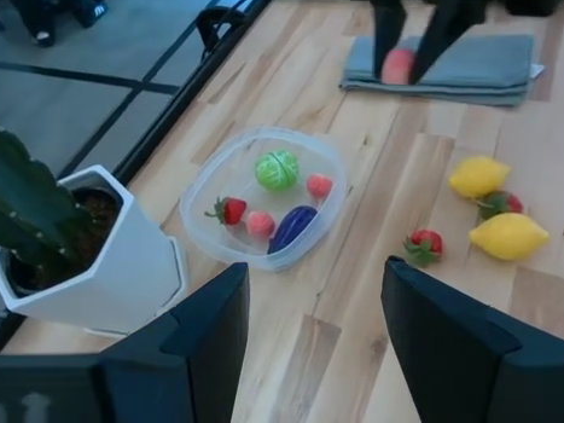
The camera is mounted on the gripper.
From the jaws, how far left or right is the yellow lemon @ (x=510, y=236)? right by 19.7 centimeters
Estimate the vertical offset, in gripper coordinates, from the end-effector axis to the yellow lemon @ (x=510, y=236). down by 8.5 centimeters
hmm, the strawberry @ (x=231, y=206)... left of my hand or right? left
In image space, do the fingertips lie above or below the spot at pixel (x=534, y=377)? above
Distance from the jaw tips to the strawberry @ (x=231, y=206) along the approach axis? 32.7 centimeters
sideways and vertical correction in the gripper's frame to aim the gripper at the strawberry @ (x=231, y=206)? left by 6.4 centimeters, then down by 9.4 centimeters
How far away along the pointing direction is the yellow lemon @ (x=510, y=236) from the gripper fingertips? 22.2 centimeters
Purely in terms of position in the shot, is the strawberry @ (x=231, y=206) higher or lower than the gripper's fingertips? higher
